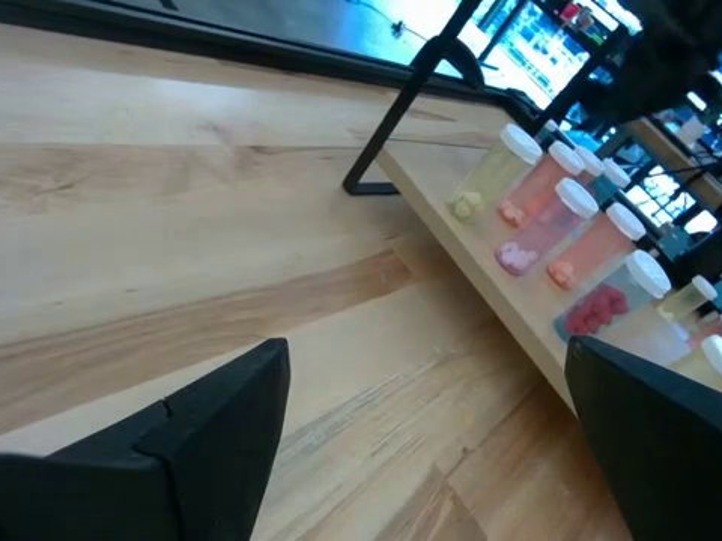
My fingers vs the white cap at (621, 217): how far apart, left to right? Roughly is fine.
right: 14cm
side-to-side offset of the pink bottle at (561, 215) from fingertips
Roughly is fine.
right: 9cm
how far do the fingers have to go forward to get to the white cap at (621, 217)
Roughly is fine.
about 20cm
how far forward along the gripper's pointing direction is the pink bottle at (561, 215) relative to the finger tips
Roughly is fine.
about 17cm
